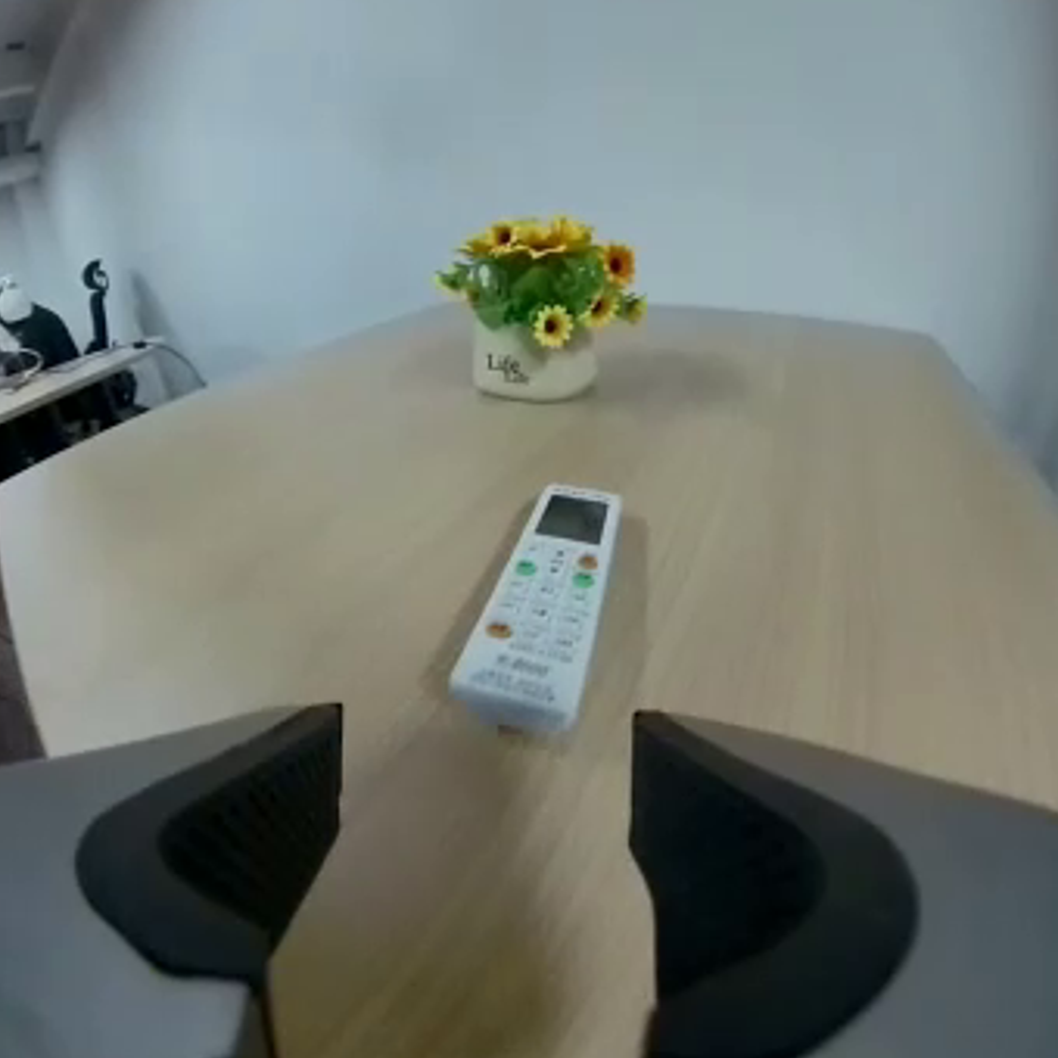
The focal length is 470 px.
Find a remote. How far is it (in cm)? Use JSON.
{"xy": [543, 602], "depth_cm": 17.6}
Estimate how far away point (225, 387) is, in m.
0.590
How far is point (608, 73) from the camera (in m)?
0.640
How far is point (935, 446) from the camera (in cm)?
28.9
